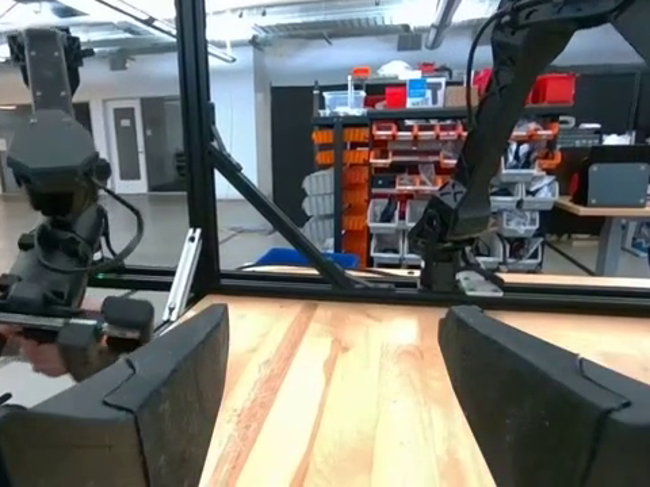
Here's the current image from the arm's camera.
<question>Guess how far the point at (220, 344) is from the lens.
A: 27cm
B: 16cm
C: 9cm</question>
<answer>C</answer>
<question>Who's closer to the camera, the point at (294, 315) or the point at (580, 145)?
A: the point at (580, 145)
B: the point at (294, 315)</question>
<answer>B</answer>
<question>Not the pixel distance, the real one: how far is the point at (220, 344) from the point at (604, 75)?
A: 833cm
B: 487cm</question>
<answer>B</answer>
